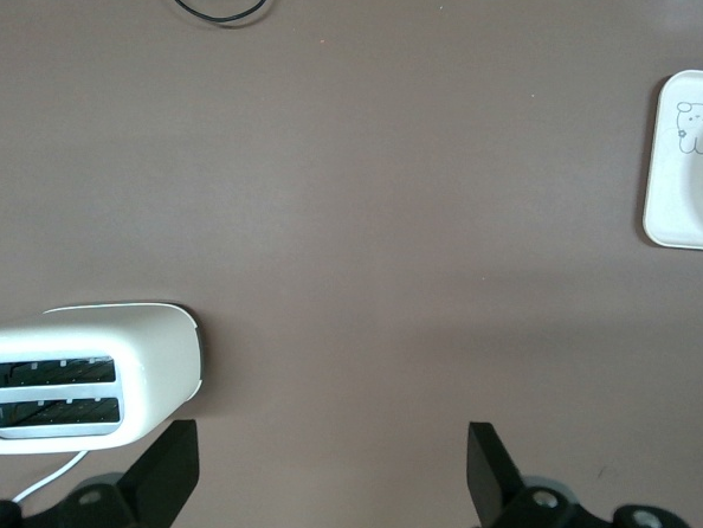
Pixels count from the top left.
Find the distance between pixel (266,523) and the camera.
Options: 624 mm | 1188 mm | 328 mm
624 mm

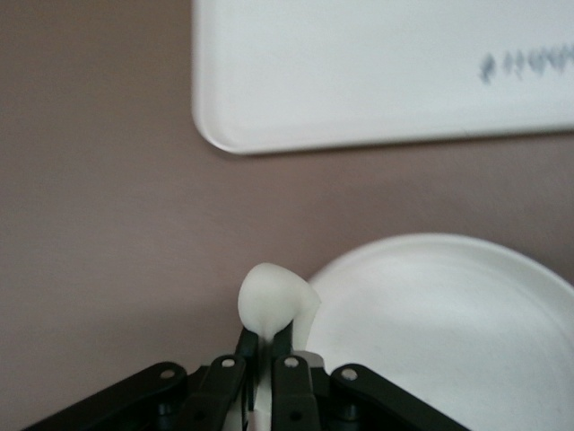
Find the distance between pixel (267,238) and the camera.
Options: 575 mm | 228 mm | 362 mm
228 mm

